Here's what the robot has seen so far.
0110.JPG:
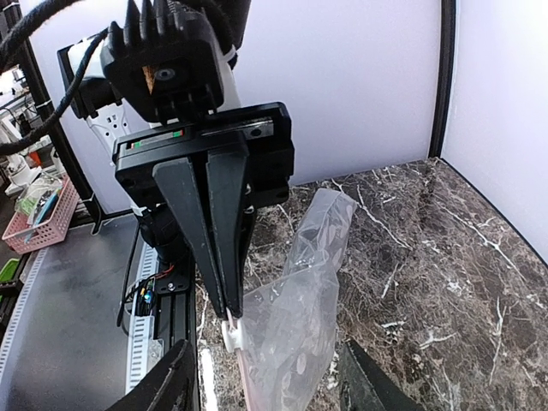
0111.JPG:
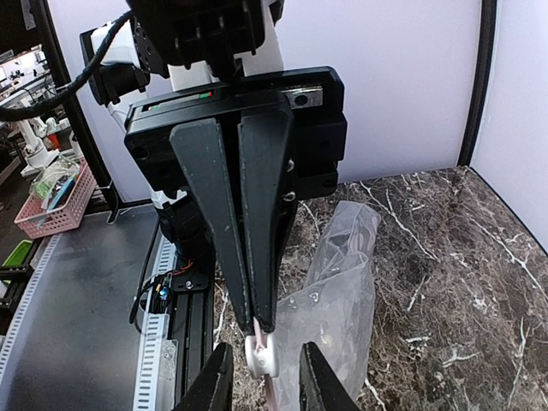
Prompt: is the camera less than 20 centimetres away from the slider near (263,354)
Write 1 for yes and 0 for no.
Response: 1

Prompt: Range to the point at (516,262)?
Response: 44 centimetres

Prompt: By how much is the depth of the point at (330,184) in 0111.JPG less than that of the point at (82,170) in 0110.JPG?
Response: 51 centimetres

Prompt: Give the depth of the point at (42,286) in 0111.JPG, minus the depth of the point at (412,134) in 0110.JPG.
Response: -23 centimetres

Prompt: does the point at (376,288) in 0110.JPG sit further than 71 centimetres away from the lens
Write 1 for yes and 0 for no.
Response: 0

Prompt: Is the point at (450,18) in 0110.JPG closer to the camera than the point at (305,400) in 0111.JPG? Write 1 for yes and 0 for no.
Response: 0

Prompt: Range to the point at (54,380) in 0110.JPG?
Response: 38 centimetres

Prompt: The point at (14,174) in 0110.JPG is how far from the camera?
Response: 92 centimetres

